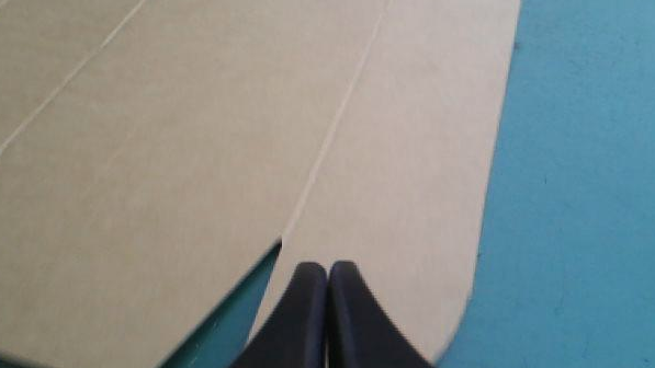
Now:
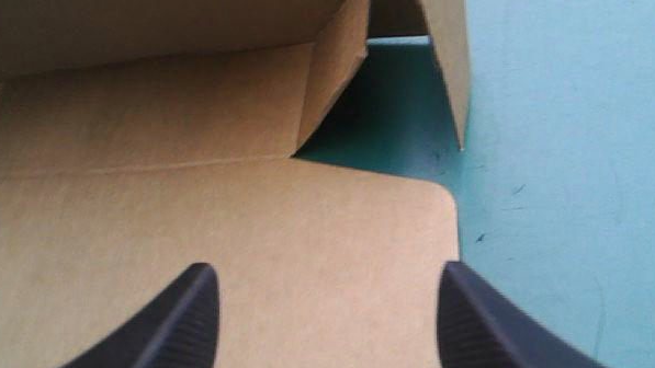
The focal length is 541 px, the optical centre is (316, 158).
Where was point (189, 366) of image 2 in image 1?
on the gripper
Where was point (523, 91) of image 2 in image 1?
[500, 169]
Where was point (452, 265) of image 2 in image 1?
on the gripper
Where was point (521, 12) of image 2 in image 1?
[514, 97]
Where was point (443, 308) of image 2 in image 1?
on the gripper
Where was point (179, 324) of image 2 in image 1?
on the gripper
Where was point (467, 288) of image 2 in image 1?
on the gripper
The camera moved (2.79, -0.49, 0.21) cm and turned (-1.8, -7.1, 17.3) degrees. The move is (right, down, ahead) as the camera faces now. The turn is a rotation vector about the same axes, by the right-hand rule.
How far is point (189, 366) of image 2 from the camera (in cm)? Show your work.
Match in image 1: it moves with the camera, so can't triangulate
Depth by eye: about 9.5 cm
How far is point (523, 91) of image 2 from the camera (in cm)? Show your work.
Match in image 1: (500, 169)
Lens distortion: small
With the camera's turn undone = (500, 169) rotated by (1.8, 7.1, -17.3) degrees = (570, 84)
Shift in x = 570 - 523 = 47 px
Pixels from centre = 570 - 316 = 254 px
Depth = (focal length * move right - pixels from centre * move ahead) / shift = (541 * 2.79 - 254 * 0.21) / 47 = (1509.39 - 53.34) / 47 = 1456.05 / 47 = 31.0 cm
